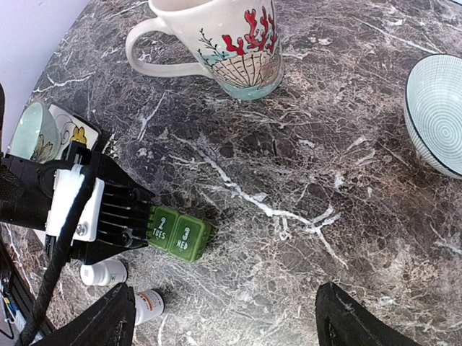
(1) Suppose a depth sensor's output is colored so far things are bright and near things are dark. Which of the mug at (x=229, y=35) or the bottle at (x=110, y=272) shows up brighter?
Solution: the bottle
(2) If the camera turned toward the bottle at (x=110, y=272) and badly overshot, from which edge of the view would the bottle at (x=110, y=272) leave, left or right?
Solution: right
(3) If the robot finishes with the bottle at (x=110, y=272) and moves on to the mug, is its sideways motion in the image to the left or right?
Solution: right
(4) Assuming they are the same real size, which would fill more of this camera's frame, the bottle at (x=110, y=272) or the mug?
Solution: the mug
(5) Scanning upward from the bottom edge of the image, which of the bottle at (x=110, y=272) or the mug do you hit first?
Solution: the bottle
